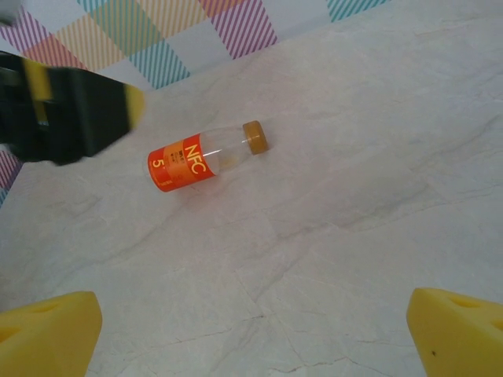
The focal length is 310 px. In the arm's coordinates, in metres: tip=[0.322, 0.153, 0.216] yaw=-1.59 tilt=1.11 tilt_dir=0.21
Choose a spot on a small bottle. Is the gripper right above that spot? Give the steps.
Small bottle: at (192, 160)
Where the gripper would land: (359, 362)
Error right in the image ~ -0.144 m
Error up in the image ~ 0.217 m
Image right, in the arm's axes = (cos(yaw), sin(yaw)) = (cos(-1.59), sin(-1.59)) = (-0.019, -1.000)
Image up, in the arm's axes = (-sin(yaw), cos(yaw)) = (1.000, -0.019)
Move = error right * image right + error up * image up = -0.144 * (-0.019, -1.000) + 0.217 * (1.000, -0.019) = (0.220, 0.140) m
Target = tip + move = (0.322, 0.153) + (0.220, 0.140) = (0.542, 0.293) m
Length of the move = sqrt(0.220**2 + 0.140**2) = 0.261 m
Lined up (within 0.02 m)? 0.261 >= 0.02, so no
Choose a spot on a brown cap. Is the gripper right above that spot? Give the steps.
Brown cap: at (257, 141)
Where the gripper would land: (359, 362)
Error right in the image ~ -0.066 m
Error up in the image ~ 0.233 m
Image right, in the arm's axes = (cos(yaw), sin(yaw)) = (cos(-1.59), sin(-1.59)) = (-0.019, -1.000)
Image up, in the arm's axes = (-sin(yaw), cos(yaw)) = (1.000, -0.019)
Move = error right * image right + error up * image up = -0.066 * (-0.019, -1.000) + 0.233 * (1.000, -0.019) = (0.234, 0.062) m
Target = tip + move = (0.322, 0.153) + (0.234, 0.062) = (0.556, 0.215) m
Length of the move = sqrt(0.234**2 + 0.062**2) = 0.242 m
Lined up (within 0.02 m)? 0.242 >= 0.02, so no
